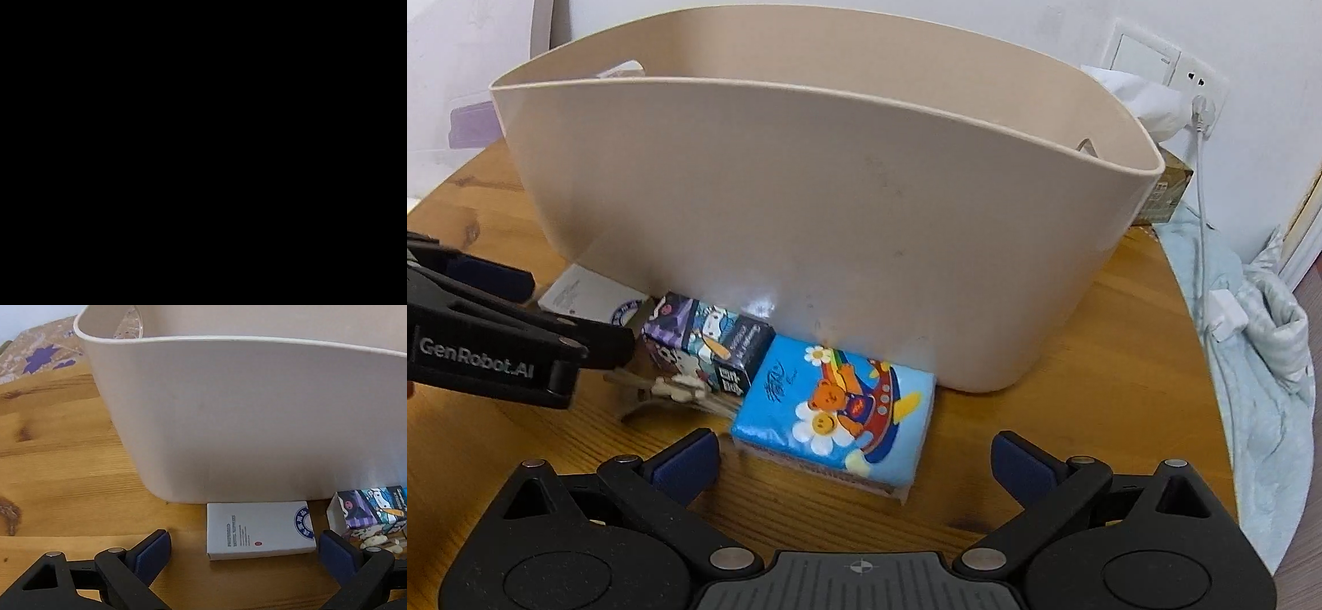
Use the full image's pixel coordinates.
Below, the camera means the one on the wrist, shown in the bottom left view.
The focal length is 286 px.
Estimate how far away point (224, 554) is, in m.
0.146
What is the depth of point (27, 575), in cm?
6.9
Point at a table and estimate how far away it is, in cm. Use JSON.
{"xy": [36, 453], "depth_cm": 19.7}
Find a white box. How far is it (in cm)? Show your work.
Pixel: (258, 531)
Endpoints: (206, 532), (313, 529)
Size in pixels = √((313 − 206)² + (532 − 529)²) = 107 px
True size ≈ 6.0 cm
Depth = focal length × true size / size in pixels = 286 × 6.0 / 107 = 16.0 cm
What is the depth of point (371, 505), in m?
0.156
